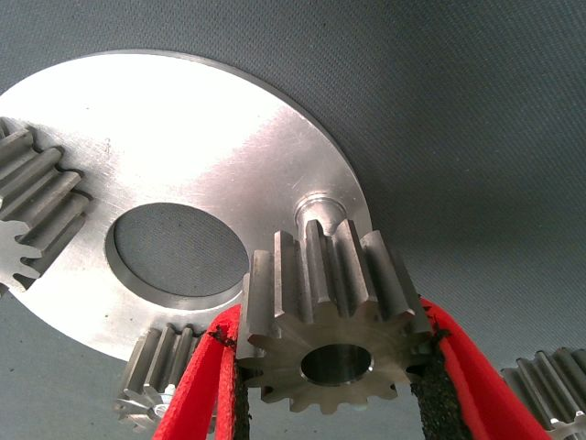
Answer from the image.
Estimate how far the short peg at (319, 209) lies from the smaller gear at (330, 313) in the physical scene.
4.5 cm

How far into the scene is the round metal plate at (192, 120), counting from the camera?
9.4 cm

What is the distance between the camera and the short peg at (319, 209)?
10.6 cm

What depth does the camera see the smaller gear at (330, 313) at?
6.6 cm

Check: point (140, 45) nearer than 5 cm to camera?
No

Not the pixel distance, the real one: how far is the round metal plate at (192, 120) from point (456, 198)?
8.8 cm

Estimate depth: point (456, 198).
11.9 cm

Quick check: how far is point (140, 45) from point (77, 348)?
14.1 cm

